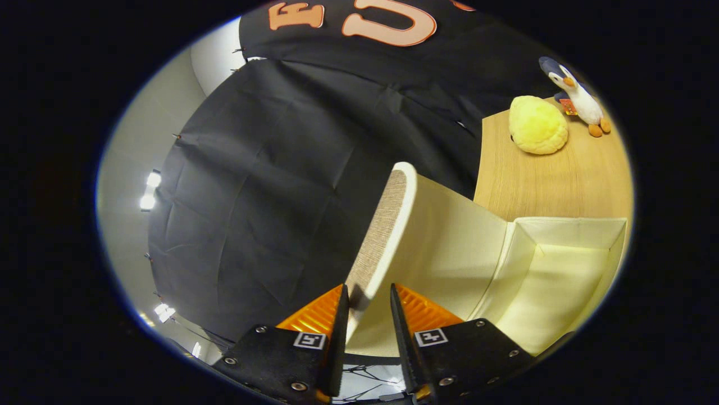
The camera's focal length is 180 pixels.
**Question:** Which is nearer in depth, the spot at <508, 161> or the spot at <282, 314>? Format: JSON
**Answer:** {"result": "spot at <508, 161>"}

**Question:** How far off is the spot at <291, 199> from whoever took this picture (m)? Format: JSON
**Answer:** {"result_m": 0.658}

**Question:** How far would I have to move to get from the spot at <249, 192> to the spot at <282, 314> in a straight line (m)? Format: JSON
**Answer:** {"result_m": 0.614}

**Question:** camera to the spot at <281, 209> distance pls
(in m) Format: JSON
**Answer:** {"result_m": 0.649}

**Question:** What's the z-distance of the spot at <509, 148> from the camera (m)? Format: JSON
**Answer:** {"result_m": 0.369}

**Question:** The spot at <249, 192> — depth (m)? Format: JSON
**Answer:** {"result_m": 0.620}

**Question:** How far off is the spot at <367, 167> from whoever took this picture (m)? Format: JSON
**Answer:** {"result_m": 0.715}

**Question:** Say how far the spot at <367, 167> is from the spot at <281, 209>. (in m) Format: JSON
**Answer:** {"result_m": 0.384}

